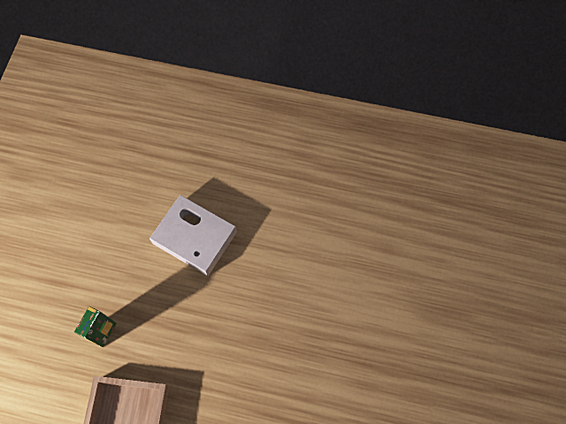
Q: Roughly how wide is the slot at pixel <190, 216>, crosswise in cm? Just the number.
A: 1.6
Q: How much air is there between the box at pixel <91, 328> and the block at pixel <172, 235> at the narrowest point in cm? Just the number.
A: 10.3
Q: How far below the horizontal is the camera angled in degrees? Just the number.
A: 70
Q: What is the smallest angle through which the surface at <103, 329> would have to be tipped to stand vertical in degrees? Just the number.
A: 0
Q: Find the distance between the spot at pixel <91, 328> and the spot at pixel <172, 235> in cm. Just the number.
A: 14.7
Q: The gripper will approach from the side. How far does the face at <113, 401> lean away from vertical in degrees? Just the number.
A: 90
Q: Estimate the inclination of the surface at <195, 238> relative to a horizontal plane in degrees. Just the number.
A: 0
